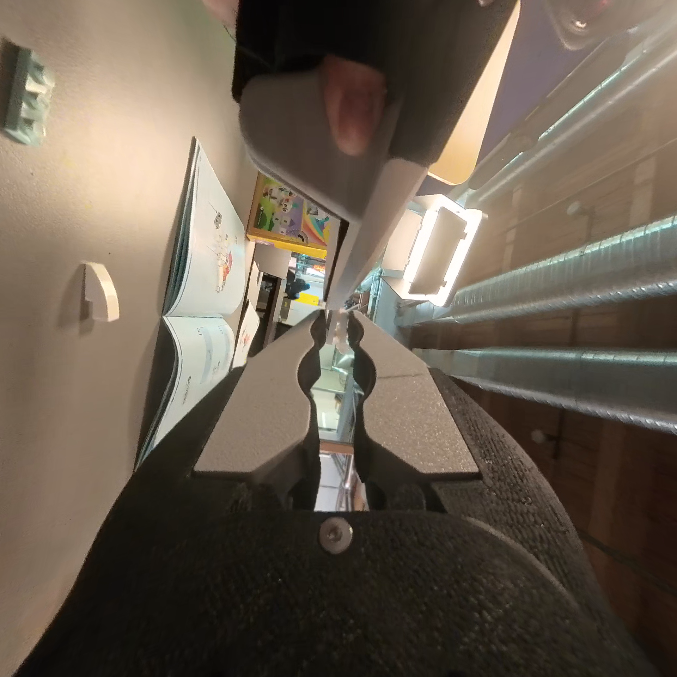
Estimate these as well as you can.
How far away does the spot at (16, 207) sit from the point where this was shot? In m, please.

approx. 0.09 m

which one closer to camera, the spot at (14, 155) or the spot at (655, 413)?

the spot at (14, 155)

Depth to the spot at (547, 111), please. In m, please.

approx. 1.38 m

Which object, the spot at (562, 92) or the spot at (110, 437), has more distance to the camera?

the spot at (562, 92)

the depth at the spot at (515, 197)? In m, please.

approx. 3.38 m

